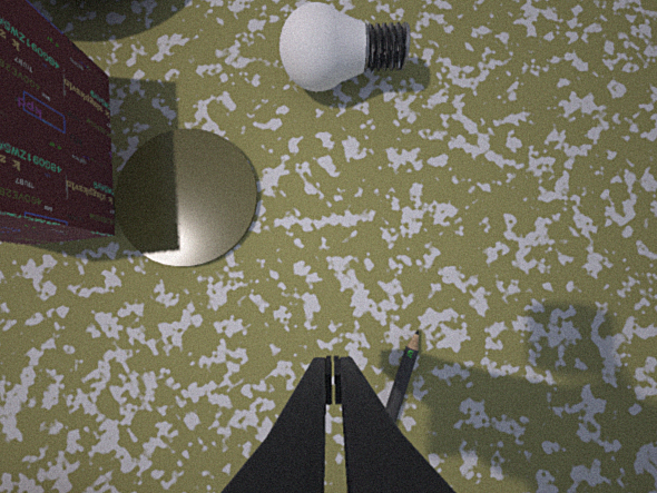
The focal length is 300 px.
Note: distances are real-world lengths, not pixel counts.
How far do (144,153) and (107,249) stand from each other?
0.07 meters

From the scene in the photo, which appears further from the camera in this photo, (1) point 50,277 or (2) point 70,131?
(1) point 50,277

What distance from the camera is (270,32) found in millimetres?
216

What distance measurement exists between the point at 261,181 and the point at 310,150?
39 mm

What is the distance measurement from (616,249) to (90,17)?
39.3 centimetres

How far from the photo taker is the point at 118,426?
18.4 centimetres

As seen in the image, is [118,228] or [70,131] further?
[118,228]

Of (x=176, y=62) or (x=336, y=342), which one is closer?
(x=336, y=342)

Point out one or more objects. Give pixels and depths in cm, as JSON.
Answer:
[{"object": "coaster", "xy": [186, 197], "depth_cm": 19.7}, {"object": "bulb", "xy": [339, 47], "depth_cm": 17.3}, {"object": "box", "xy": [37, 128], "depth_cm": 15.1}]

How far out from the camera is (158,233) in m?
0.19

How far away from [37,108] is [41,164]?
28 mm

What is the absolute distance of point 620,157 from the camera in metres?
0.20

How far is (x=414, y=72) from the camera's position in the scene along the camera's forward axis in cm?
21.2

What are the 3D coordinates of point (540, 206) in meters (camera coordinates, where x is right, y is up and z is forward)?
(0.141, 0.026, 0.200)

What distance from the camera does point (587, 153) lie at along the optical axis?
20.5 cm

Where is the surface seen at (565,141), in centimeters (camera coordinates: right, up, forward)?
(16.1, 7.1, 20.6)

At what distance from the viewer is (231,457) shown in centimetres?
18.2

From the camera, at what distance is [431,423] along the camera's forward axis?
18.4 cm
